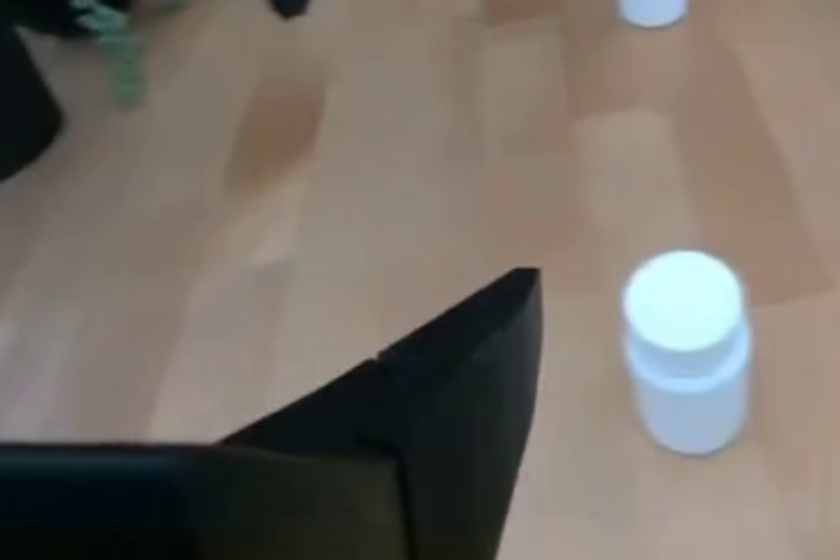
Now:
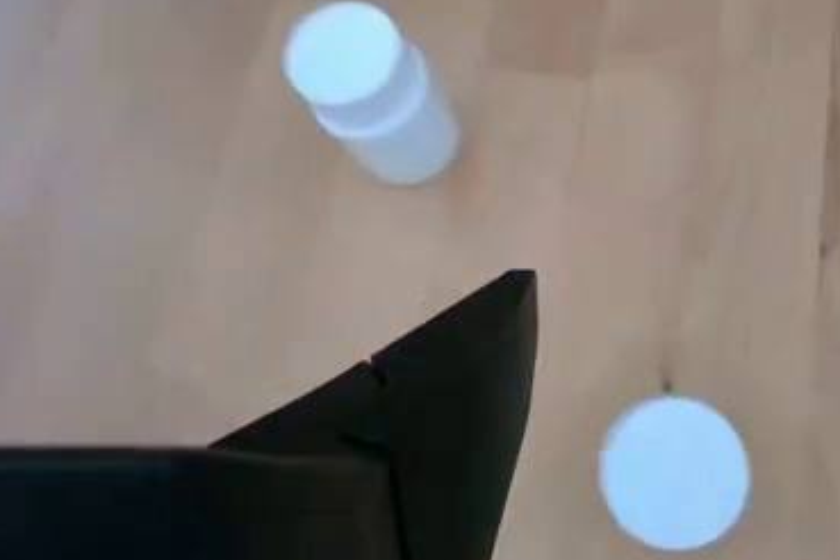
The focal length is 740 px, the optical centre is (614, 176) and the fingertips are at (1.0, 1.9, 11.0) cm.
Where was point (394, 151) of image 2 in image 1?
[700, 410]
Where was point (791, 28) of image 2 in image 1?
out of view
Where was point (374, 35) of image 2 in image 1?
[713, 278]
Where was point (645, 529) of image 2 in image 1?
out of view
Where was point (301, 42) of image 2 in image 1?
[636, 294]
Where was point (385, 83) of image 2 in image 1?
[733, 326]
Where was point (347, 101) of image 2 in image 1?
[699, 346]
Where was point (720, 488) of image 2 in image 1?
out of view
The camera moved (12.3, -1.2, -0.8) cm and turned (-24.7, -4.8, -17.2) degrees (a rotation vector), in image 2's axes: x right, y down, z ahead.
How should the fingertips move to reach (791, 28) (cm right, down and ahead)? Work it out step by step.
In image 1: out of view, so can't triangulate
Estimated depth: about 29.7 cm
Right of the camera = (x - centre x) * depth / focal length = (791 - 614) * 29.7 / 740 = 7.1 cm
Down from the camera = (y - centre y) * depth / focal length = (28 - 176) * 29.7 / 740 = -5.9 cm
From the fingertips = (right, down, depth) - fingertips = (7.1, -5.9, 29.7) - (1.0, 1.9, 11.0) = (6.1, -7.8, 18.7) cm
Would closing now pinch that exact spot? no
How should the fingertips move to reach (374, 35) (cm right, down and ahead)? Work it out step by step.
In image 1: (713, 278)
Lens distortion: small
Corrected for the turn = (713, 278) rotated by (24.7, 4.8, 17.2) degrees = (794, -8)
Shift in x = 794 - 374 = 420 px
Pixels from centre = 794 - 614 = 180 px
Depth = (focal length * move right - pixels from centre * move ahead) / shift = (740 * 12.3 - 180 * (-0.8)) / 420 = (9102 - (-144)) / 420 = 9246 / 420 = 22.0 cm
Right of the camera = (x - centre x) * depth / focal length = (374 - 614) * 22.0 / 740 = -7.1 cm
Down from the camera = (y - centre y) * depth / focal length = (35 - 176) * 22.0 / 740 = -4.2 cm
From the fingertips = (right, down, depth) - fingertips = (-7.1, -4.2, 22.0) - (1.0, 1.9, 11.0) = (-8.1, -6.1, 11.0) cm
Would closing now pinch that exact spot? no
